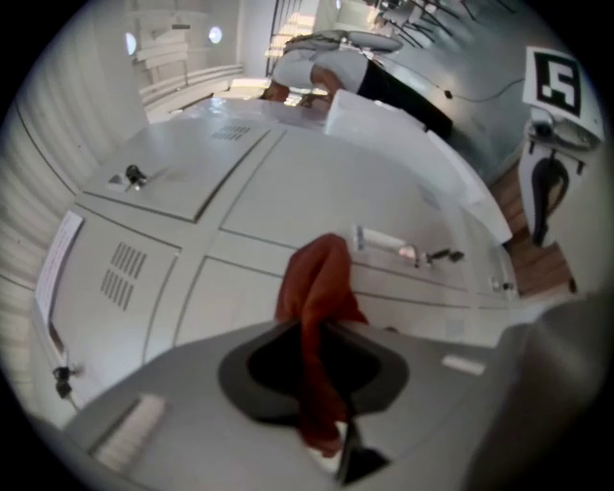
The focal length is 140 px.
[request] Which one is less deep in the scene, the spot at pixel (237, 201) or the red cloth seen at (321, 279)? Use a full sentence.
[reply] Checking the spot at pixel (237, 201) against the red cloth seen at (321, 279), the one with less depth is the red cloth seen at (321, 279).
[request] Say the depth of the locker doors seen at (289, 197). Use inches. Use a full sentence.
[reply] The locker doors seen at (289, 197) sits 6.8 in from the camera.
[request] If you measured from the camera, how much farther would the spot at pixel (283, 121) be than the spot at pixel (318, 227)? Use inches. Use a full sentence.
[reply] Relative to the camera, the spot at pixel (283, 121) is deeper than the spot at pixel (318, 227) by 9.5 in.
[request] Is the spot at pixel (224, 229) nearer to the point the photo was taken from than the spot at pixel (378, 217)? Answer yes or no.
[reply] Yes.
